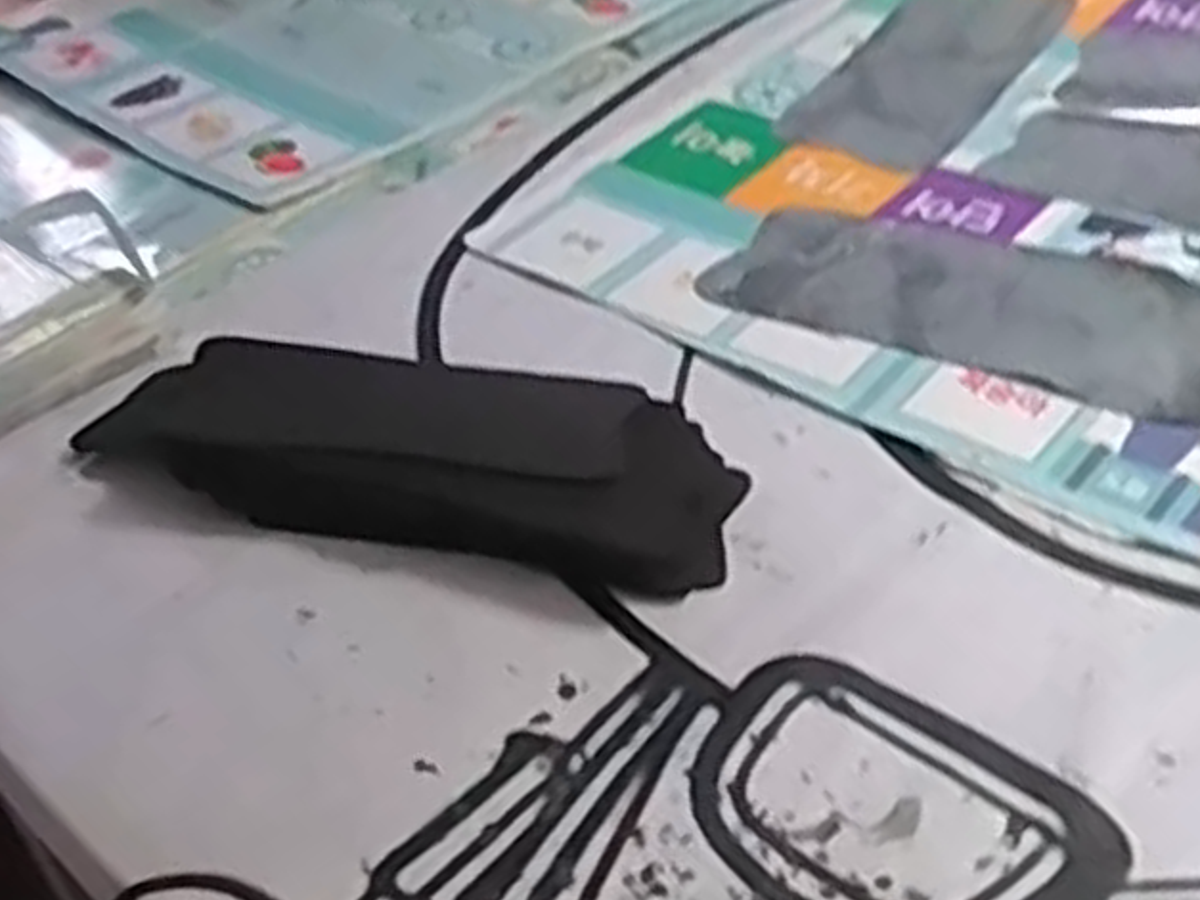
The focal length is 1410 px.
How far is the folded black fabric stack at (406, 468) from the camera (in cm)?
57.5
